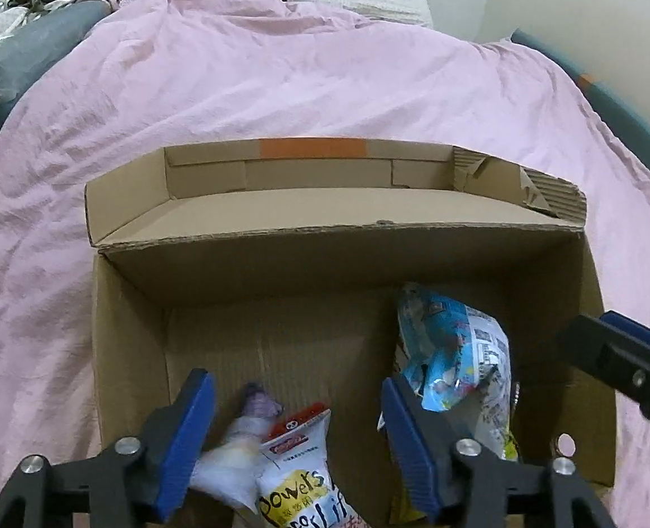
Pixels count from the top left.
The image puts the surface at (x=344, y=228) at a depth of 14.4 centimetres.
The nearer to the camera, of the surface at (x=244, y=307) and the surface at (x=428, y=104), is the surface at (x=244, y=307).
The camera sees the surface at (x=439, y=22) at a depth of 126.2 centimetres.
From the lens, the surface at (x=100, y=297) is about 11.4 centimetres away.
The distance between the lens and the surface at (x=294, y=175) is 30.2 centimetres.
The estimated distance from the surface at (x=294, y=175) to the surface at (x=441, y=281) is 15.6 centimetres.
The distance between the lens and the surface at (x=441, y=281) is 25.2 centimetres.
